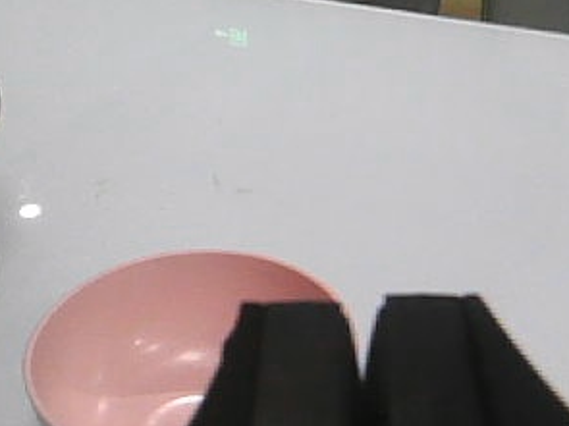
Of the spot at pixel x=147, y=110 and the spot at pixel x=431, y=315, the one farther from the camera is the spot at pixel x=147, y=110.
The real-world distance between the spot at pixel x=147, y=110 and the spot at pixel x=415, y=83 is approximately 224 mm.
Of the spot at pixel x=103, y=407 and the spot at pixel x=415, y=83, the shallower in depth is the spot at pixel x=103, y=407.
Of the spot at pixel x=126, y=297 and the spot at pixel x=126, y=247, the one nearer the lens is the spot at pixel x=126, y=297.
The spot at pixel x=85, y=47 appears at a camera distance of 840 mm.
